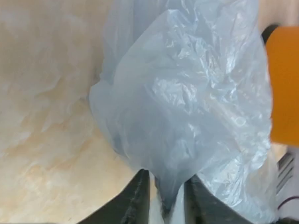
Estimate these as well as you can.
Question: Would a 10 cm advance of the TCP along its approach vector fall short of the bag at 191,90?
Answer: No.

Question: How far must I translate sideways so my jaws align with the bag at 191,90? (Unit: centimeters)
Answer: Right by 1.5 cm.

